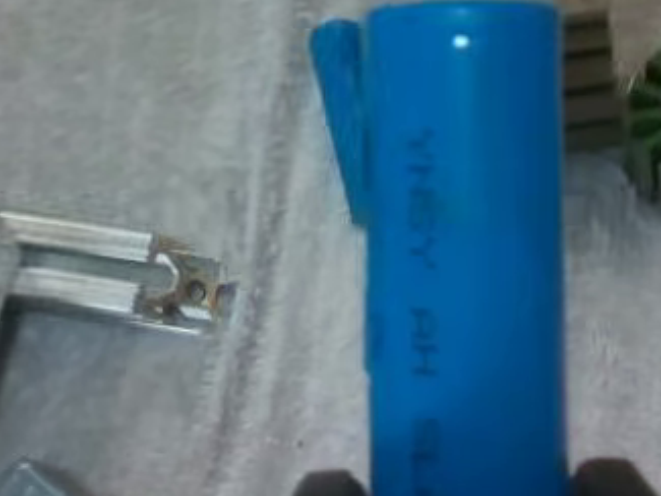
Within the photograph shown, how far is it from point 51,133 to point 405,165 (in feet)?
1.114

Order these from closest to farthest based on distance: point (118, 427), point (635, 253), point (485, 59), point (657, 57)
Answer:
1. point (485, 59)
2. point (657, 57)
3. point (635, 253)
4. point (118, 427)

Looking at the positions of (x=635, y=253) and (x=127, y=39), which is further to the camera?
(x=127, y=39)

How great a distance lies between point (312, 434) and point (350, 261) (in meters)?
0.052

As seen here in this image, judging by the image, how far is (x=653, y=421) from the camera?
1.110 feet

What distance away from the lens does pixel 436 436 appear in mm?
91

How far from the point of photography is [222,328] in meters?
0.376

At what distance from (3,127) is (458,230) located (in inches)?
13.90

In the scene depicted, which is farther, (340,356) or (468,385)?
(340,356)

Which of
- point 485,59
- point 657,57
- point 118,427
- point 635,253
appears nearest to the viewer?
point 485,59

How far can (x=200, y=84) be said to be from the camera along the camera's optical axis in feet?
1.333

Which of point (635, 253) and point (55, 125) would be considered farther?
point (55, 125)

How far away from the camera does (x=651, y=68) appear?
1.086ft

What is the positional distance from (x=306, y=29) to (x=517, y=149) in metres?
0.319

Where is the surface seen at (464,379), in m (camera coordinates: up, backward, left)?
(-0.010, -0.090, -0.010)

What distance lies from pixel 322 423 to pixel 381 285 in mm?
272

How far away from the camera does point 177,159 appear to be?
0.400 meters

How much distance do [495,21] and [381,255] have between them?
0.064ft

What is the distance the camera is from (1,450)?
0.385 metres

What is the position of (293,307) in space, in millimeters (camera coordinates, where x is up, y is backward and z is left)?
(-18, -374, 11)

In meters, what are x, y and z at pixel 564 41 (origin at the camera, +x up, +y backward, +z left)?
(0.058, -0.341, -0.065)

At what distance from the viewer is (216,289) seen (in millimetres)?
377

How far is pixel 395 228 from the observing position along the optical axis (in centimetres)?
9.2
